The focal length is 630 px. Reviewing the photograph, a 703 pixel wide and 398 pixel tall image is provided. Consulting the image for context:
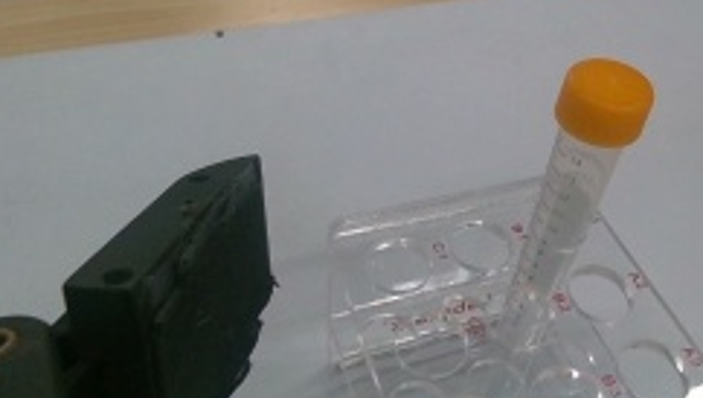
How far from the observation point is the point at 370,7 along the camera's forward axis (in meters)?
0.426

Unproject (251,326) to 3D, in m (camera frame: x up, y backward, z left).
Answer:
(-0.018, -0.090, 0.013)

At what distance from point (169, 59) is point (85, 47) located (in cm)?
4.4

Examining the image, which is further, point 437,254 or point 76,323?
point 437,254

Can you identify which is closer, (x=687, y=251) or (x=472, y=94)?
(x=687, y=251)

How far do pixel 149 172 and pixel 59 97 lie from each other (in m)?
0.072

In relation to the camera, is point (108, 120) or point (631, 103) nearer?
point (631, 103)

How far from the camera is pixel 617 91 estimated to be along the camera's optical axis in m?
0.134

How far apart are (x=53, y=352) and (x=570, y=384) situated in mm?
114

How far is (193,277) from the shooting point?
0.247ft

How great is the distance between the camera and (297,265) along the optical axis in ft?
0.824

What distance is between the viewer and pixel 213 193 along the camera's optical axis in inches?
3.38

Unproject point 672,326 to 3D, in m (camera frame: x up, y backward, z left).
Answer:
(-0.033, -0.152, -0.082)

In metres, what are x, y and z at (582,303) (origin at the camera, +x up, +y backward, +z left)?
(-0.027, -0.158, -0.060)

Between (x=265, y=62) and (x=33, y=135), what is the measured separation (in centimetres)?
11.3

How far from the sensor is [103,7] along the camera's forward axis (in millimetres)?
415

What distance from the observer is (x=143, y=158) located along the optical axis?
29.1 centimetres

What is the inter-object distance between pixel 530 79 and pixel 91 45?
253 millimetres

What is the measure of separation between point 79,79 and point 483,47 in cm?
21.4

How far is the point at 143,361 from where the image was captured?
70mm

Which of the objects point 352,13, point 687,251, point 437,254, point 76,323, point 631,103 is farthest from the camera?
point 352,13

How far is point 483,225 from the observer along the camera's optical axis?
0.565 feet

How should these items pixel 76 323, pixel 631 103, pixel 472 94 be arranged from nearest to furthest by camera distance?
1. pixel 76 323
2. pixel 631 103
3. pixel 472 94
